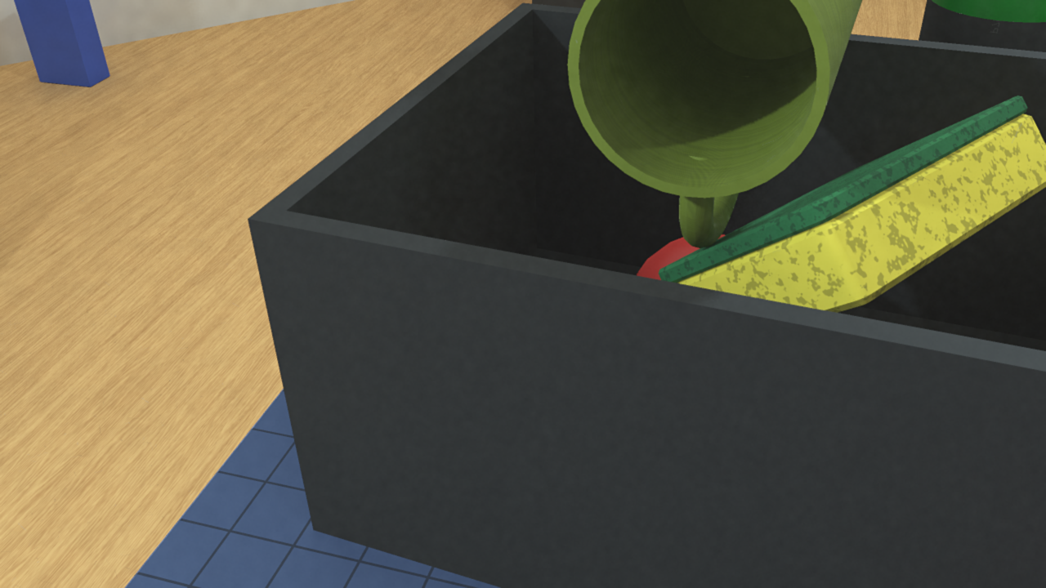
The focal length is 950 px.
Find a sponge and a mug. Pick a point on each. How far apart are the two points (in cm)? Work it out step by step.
Sponge: at (878, 217), depth ≈ 25.9 cm
Mug: at (705, 92), depth ≈ 31.0 cm
Gap across the image ≈ 5.8 cm
Depth gap = 31.0 − 25.9 = 5.1 cm
Total distance = √(gap across the image² + depth gap²) = √(5.8² + 5.1²) = 7.7 cm
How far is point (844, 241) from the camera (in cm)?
25.1
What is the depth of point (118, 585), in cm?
136.5
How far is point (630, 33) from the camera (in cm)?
28.9
